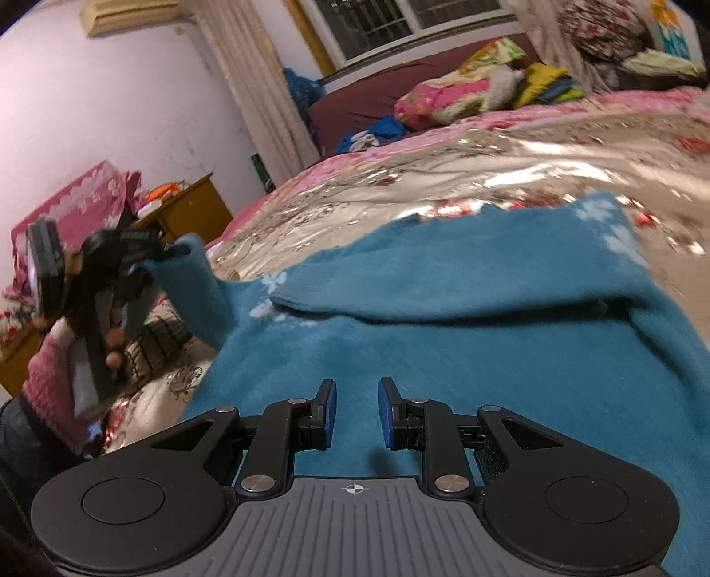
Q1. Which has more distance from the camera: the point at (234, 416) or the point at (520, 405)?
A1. Of the point at (520, 405) and the point at (234, 416), the camera is farther from the point at (520, 405).

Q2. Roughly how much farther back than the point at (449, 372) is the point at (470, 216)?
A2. In this image, the point at (470, 216) is behind the point at (449, 372) by roughly 17.7 centimetres.

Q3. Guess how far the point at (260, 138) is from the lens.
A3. The point at (260, 138) sits 211.6 centimetres from the camera.

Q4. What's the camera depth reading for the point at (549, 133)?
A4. The point at (549, 133) lies at roughly 54.8 centimetres from the camera.

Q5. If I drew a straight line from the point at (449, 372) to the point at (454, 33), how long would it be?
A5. Going straight from the point at (449, 372) to the point at (454, 33) covers 220.7 centimetres.

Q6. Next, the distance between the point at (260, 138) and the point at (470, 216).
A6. The real-world distance between the point at (260, 138) and the point at (470, 216) is approximately 221.1 centimetres.

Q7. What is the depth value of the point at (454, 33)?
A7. The point at (454, 33) has a depth from the camera of 146.9 centimetres.

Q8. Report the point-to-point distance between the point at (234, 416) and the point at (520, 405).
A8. Going straight from the point at (234, 416) to the point at (520, 405) covers 15.7 centimetres.

